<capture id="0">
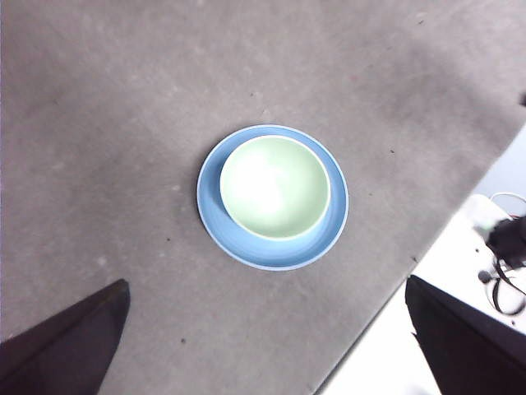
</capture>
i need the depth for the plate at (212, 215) Depth: 479 mm.
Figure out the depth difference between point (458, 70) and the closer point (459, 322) 543 mm, approximately.
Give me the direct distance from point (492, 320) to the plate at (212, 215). Somewhere around 409 mm.
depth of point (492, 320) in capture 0 91 mm.
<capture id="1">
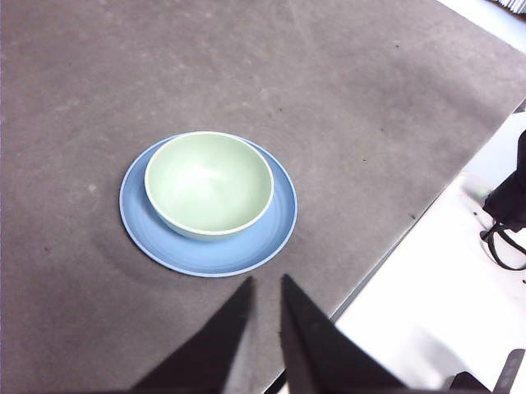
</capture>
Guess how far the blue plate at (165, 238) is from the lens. The blue plate at (165, 238) sits about 407 mm away.
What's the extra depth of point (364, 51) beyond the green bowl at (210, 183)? It's 251 mm farther away.
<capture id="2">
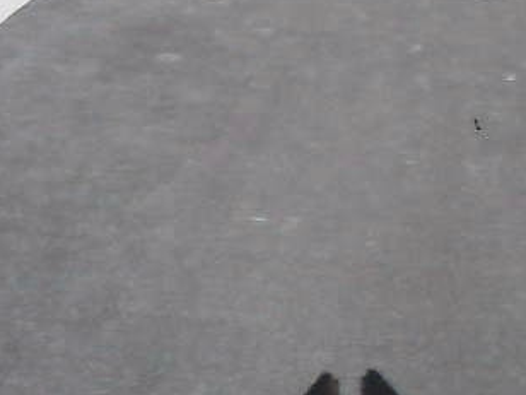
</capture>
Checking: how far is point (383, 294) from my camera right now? About 330 mm.
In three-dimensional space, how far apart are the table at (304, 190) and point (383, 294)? It's about 92 mm.
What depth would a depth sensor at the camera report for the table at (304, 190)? That's 404 mm.
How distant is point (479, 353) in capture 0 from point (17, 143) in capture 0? Roughly 553 mm in a straight line.
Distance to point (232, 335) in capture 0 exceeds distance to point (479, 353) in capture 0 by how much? Close to 361 mm.
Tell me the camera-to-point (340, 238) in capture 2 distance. It's roughly 367 mm from the lens.
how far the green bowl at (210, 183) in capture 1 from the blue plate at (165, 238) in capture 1 It's about 94 mm.
